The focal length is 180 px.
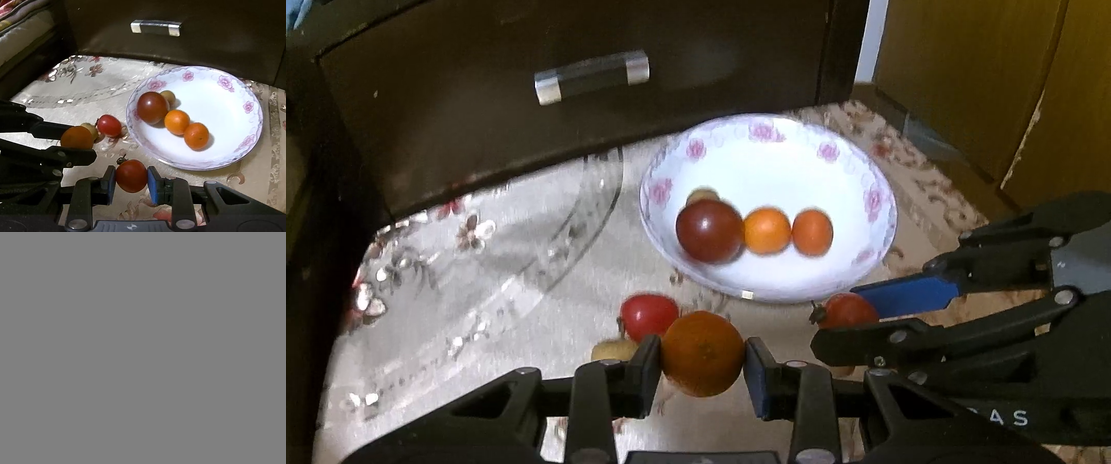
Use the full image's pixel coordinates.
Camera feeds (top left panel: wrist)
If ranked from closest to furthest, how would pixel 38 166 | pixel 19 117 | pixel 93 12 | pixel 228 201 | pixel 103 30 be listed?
pixel 228 201
pixel 38 166
pixel 19 117
pixel 93 12
pixel 103 30

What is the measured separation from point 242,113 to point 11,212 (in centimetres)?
26.6

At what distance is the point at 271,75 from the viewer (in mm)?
259

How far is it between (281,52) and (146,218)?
1.029 feet

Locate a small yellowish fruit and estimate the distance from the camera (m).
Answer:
(168, 96), 0.256 m

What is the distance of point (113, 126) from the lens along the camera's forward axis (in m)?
0.25

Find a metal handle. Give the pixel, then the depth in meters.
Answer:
(155,27), 0.290 meters

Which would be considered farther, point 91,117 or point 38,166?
point 91,117

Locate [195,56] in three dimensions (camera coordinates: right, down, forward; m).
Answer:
(0.097, -0.110, 0.314)

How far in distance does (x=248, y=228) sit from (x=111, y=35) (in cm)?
39.3

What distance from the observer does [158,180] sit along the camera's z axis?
10.2 centimetres

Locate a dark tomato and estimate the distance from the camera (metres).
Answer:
[152,107], 0.228 metres

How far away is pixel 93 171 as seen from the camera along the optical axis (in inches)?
8.82

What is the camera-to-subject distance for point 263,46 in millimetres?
236

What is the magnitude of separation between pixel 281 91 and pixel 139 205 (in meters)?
0.30

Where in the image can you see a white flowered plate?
(226,149)

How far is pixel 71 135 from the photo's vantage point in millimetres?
170

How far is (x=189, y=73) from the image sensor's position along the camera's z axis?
29.0cm

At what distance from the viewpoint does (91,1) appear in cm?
31.5

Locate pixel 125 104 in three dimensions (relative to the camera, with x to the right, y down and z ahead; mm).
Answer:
(-29, -20, 302)

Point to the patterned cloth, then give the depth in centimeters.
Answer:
[83, 85], 35.3 centimeters

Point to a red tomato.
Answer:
(131,175)

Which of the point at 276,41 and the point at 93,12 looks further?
the point at 93,12
